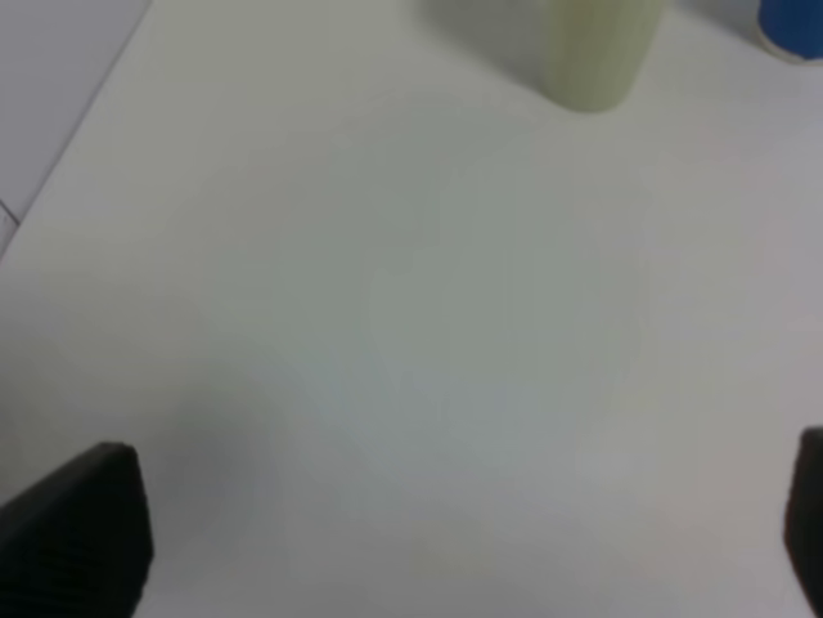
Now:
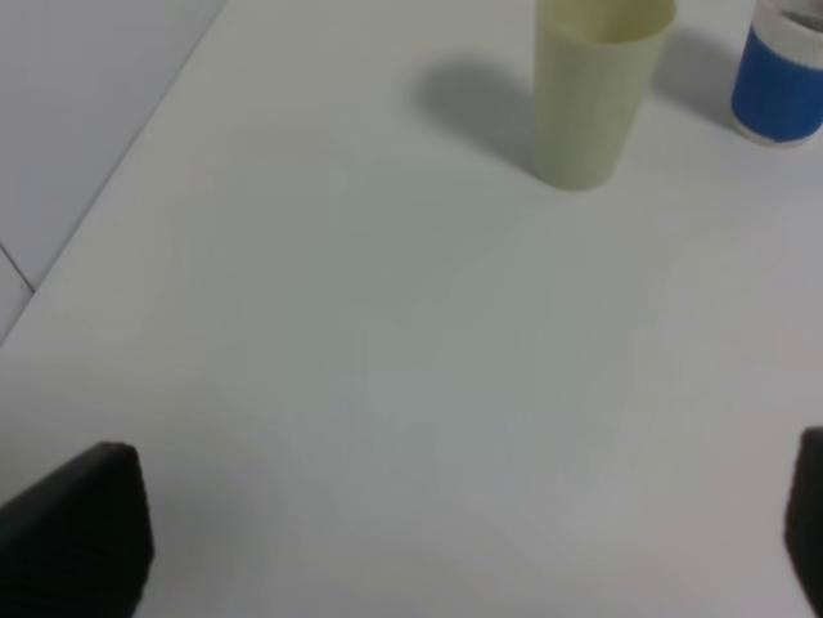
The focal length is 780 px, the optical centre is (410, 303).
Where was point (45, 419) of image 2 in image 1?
[36, 359]
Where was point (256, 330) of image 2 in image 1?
[252, 266]
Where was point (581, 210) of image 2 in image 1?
[595, 135]
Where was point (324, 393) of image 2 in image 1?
[324, 333]
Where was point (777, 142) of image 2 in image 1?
[805, 59]
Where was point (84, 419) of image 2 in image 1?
[76, 359]
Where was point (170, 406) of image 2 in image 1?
[164, 346]
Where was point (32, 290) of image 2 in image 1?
[17, 222]
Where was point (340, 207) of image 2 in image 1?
[338, 133]
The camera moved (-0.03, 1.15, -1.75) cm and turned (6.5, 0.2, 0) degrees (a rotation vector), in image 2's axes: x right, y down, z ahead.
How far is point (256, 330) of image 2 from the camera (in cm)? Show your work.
Match in image 1: (252, 266)
Lens distortion: small
With the camera's turn undone = (252, 266) rotated by (-6.5, -0.2, 0) degrees = (249, 355)
Parallax in y = 355 − 330 = 25 px
Pixels from centre = 355 − 303 = 52 px
Depth = (focal length × move down − pixels from centre × move ahead) ÷ parallax = (780 × 1.15 − 52 × (-1.75)) ÷ 25 = (897 − (-91)) ÷ 25 = 988 ÷ 25 = 39.5 cm
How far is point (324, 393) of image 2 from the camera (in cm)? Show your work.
Match in image 1: (324, 333)
Lens distortion: small
With the camera's turn undone = (324, 333) rotated by (-6.5, -0.2, 0) degrees = (320, 422)
Parallax in y = 422 − 393 = 29 px
Pixels from centre = 422 − 303 = 119 px
Depth = (focal length × move down − pixels from centre × move ahead) ÷ parallax = (780 × 1.15 − 119 × (-1.75)) ÷ 29 = (897 − (-208.25)) ÷ 29 = 1105.25 ÷ 29 = 38.1 cm
